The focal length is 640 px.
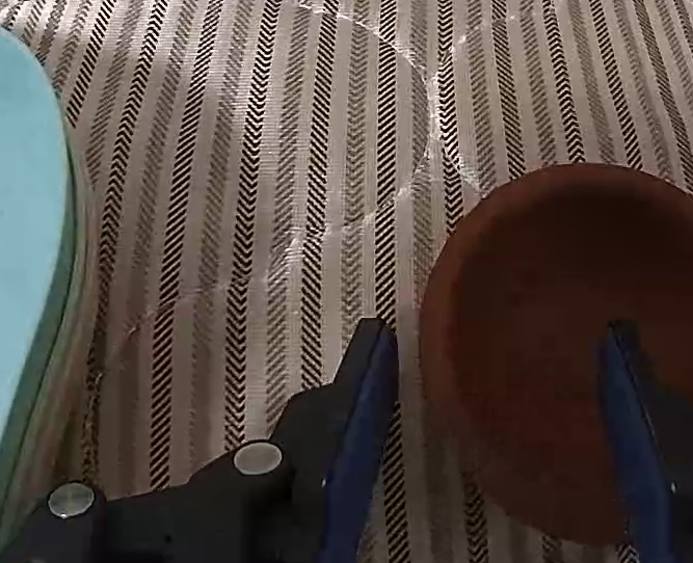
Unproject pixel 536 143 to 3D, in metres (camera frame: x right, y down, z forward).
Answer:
(0.047, -0.034, 0.151)

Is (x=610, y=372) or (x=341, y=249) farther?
(x=341, y=249)

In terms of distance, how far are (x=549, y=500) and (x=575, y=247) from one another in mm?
50

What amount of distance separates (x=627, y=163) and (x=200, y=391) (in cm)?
11.7

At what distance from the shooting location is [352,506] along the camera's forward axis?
8.3 centimetres

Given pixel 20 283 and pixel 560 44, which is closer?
pixel 20 283

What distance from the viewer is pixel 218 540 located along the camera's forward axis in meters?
0.071

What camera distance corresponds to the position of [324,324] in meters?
0.136

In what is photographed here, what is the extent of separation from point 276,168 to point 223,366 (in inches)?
1.84

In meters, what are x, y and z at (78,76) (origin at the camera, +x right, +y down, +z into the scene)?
(-0.073, -0.050, 0.153)

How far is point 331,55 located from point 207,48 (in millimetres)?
33

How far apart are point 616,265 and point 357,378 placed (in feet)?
0.193

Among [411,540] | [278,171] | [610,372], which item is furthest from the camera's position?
[278,171]

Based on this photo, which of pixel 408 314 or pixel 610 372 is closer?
pixel 610 372

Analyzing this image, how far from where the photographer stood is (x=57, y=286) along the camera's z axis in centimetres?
9.1

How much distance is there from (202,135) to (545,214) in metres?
0.083

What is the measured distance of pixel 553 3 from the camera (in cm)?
16.8

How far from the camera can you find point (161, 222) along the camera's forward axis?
141 mm

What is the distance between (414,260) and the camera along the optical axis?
0.141 m

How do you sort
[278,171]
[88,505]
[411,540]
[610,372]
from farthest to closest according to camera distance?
[278,171] > [411,540] > [610,372] > [88,505]

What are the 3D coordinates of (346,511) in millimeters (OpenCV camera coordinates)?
(-1, 30, 81)

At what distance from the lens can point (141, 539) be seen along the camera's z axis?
0.075 metres

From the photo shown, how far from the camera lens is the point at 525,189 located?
115mm
